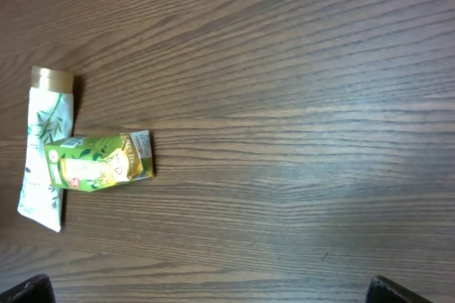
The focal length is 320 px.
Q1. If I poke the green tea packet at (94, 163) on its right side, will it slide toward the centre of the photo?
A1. No

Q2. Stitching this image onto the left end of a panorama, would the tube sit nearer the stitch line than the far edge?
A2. No

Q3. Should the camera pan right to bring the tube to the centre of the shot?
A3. No

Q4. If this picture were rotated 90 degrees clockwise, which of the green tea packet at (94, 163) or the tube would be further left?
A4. The green tea packet

